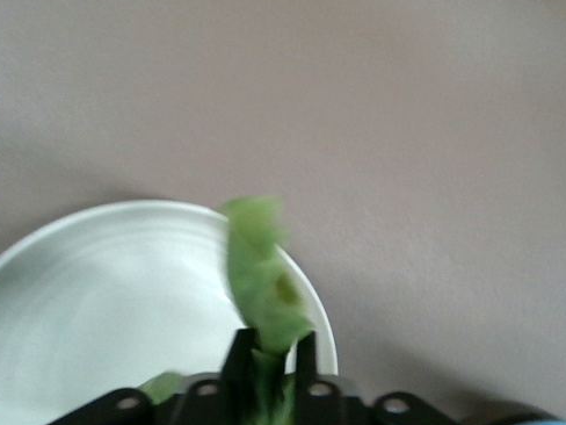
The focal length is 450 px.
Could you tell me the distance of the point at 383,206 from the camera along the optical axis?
11.06 inches

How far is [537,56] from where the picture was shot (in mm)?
307

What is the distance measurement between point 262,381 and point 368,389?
16.1 centimetres

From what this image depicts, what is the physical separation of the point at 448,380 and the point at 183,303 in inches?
7.12

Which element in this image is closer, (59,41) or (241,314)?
(241,314)

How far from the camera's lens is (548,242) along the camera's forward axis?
311 millimetres

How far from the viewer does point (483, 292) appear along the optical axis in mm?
299

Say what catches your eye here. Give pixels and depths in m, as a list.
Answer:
- lettuce (260, 265): 0.145 m

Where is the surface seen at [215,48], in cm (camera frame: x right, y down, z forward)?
(-3.9, -9.4, 25.6)

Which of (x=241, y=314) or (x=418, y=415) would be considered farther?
(x=241, y=314)

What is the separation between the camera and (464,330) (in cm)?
29.6

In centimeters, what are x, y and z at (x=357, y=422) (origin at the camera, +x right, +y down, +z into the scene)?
(1.9, 5.2, 11.1)

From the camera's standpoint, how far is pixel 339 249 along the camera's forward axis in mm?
274

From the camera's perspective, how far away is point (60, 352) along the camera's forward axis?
0.228m

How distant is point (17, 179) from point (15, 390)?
0.339 ft

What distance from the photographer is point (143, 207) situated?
0.225 m

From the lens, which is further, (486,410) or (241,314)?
(486,410)

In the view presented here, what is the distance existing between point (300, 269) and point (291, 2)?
15.9 centimetres
